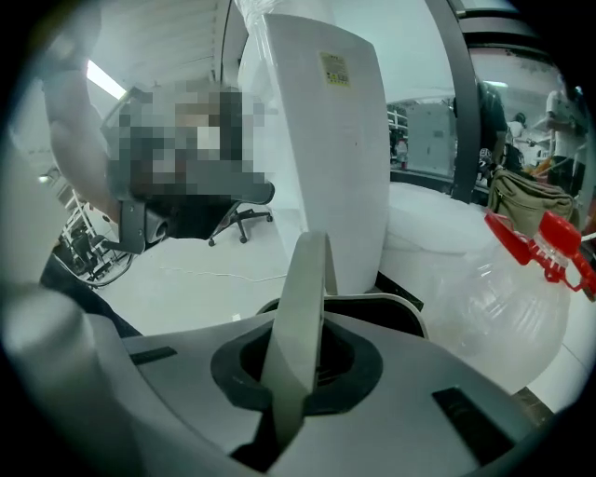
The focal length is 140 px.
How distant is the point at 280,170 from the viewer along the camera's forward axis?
10.29 inches

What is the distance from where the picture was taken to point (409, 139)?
53.4 cm

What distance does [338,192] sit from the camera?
0.905 feet

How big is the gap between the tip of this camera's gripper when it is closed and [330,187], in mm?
229

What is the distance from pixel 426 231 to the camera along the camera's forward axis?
312 mm

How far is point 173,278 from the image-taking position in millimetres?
892

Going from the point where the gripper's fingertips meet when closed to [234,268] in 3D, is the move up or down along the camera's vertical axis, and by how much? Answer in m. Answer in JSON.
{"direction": "down", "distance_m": 0.150}

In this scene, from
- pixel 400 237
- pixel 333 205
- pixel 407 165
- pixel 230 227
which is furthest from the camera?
pixel 230 227

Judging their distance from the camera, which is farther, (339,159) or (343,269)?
(343,269)

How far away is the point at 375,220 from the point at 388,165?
15.8cm

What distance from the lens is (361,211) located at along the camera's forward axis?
332mm

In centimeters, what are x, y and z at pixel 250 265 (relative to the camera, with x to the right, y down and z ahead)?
(-33.3, 18.0, 90.3)

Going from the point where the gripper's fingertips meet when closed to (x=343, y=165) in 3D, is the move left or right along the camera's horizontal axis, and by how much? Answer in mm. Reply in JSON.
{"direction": "right", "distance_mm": 93}

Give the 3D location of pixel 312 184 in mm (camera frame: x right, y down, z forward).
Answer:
(23, -98, 244)

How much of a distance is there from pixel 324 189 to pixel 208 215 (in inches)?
8.05

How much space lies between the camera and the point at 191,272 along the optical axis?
0.928m

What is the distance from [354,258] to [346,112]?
366 mm

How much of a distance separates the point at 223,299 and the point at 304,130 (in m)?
0.840

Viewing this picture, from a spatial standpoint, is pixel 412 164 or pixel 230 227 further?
pixel 230 227

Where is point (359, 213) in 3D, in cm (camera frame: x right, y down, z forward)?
(15.1, -6.4, 33.4)

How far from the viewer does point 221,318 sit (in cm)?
59.9

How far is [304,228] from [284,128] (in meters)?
0.191

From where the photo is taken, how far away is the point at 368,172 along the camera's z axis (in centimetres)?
29.2

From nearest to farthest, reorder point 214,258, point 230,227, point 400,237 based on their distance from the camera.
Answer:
point 400,237
point 214,258
point 230,227

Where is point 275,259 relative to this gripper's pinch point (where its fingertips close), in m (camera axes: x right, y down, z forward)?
(-0.156, 0.081, 0.809)

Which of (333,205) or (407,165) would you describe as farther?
(407,165)

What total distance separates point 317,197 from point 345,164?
0.091 metres
